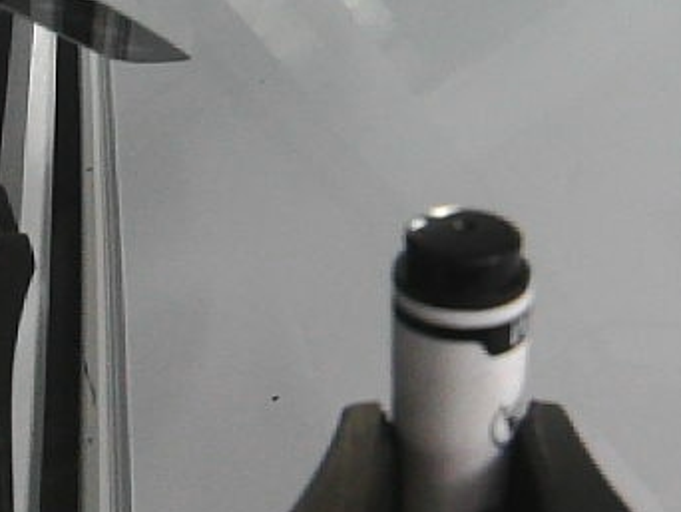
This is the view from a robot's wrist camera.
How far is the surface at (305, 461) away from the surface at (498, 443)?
About 217 mm apart.
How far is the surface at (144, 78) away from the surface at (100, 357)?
About 187 mm apart.
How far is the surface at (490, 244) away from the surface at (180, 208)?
About 348 mm apart.
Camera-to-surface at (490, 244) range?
The camera is 90 mm from the surface at (490, 244).
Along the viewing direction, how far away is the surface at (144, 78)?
The depth is 522 mm.
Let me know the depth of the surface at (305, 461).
Close to 310 mm.
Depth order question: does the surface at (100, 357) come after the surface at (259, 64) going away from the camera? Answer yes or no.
no
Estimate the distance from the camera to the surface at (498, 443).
About 99 mm.
